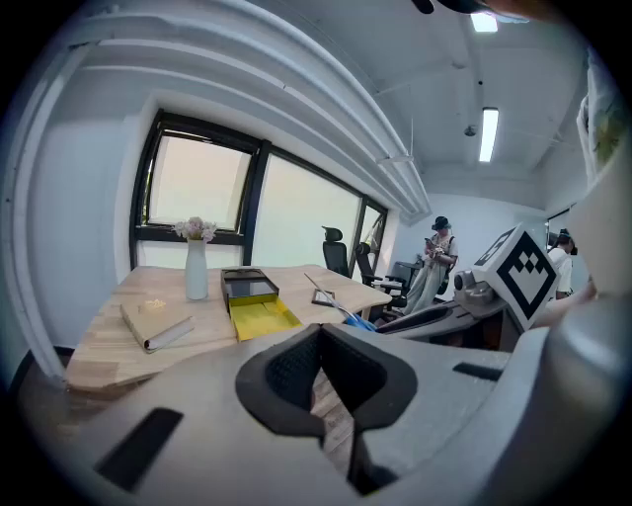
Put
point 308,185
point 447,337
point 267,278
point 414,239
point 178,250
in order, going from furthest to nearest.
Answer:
point 414,239 > point 308,185 > point 178,250 > point 267,278 > point 447,337

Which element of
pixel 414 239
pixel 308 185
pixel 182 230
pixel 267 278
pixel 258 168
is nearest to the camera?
pixel 182 230

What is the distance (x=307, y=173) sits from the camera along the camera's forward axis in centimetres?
156.6

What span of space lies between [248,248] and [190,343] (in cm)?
101.8

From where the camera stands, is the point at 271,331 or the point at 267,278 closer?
the point at 271,331

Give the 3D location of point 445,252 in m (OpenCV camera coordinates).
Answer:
(1.825, -0.002, 1.752)

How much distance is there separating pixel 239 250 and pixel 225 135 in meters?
0.981

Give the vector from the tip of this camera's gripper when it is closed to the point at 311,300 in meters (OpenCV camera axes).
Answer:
(-0.038, 0.180, 0.590)

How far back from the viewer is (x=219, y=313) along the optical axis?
452mm

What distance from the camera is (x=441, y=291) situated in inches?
95.78

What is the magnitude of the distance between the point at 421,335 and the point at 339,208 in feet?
6.709

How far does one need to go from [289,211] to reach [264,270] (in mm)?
767

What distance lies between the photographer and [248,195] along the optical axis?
45.83 inches

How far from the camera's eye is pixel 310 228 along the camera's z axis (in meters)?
1.759

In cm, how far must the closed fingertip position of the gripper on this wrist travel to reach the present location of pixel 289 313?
43.8

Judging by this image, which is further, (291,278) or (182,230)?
(291,278)

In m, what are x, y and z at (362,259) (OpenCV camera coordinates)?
(0.586, 0.088, 1.896)

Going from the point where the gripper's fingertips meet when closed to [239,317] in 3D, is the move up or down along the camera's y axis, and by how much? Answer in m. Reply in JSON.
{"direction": "down", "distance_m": 0.170}

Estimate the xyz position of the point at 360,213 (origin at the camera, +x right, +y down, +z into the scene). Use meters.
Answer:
(0.690, -0.622, 2.306)

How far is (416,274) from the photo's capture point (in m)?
2.954

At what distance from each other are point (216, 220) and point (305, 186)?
98.8 cm

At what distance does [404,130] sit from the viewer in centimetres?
170.4

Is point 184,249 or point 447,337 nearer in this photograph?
point 447,337

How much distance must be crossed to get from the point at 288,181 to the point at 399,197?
2203 mm

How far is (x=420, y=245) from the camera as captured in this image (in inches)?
124.60

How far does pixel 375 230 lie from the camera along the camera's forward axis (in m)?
2.951

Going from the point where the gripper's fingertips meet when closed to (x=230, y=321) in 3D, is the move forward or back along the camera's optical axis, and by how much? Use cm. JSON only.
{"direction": "forward", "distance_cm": 32.1}
